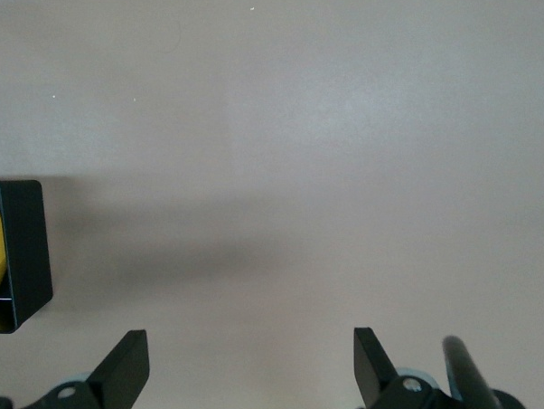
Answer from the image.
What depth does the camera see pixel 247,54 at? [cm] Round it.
Close to 56 cm.

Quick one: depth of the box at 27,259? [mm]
558 mm, roughly.

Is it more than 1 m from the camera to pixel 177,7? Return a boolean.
false

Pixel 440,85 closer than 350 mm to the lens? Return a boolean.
false

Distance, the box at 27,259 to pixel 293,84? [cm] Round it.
51 cm or so.

